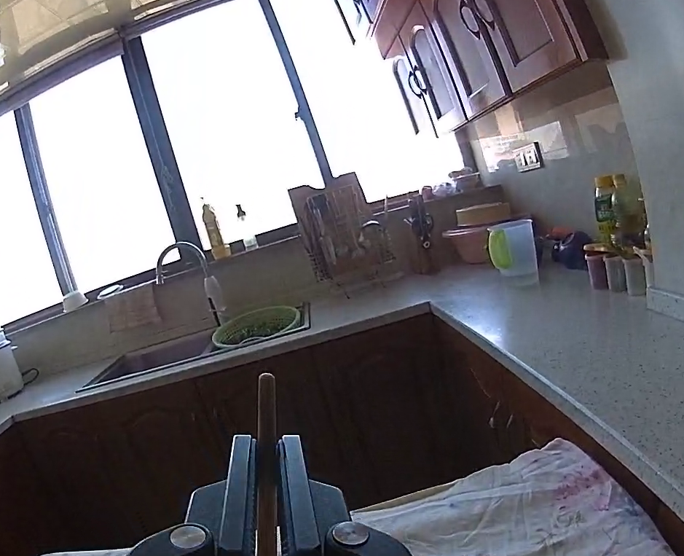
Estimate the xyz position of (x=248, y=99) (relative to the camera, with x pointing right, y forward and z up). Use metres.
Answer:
(-0.386, 1.861, 0.803)

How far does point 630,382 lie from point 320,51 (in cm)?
184.4

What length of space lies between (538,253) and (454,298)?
1.247 ft

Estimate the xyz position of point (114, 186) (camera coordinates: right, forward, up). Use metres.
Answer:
(-1.025, 1.850, 0.447)

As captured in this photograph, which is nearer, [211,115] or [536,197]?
[536,197]

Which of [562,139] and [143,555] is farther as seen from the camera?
[562,139]

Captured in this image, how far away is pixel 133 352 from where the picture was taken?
1683mm

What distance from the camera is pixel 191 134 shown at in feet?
6.08

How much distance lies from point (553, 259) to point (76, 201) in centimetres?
199.5

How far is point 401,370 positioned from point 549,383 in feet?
2.28

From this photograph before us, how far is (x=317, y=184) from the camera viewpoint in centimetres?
191.5

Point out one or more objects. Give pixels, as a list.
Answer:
- thin wooden stick (266, 531)

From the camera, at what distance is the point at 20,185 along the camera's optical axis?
1.78 m

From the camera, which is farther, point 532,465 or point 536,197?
point 536,197

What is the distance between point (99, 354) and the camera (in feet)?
5.58

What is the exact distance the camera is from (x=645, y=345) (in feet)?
1.92

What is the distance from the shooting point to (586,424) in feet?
1.57

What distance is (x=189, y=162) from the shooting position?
1862mm
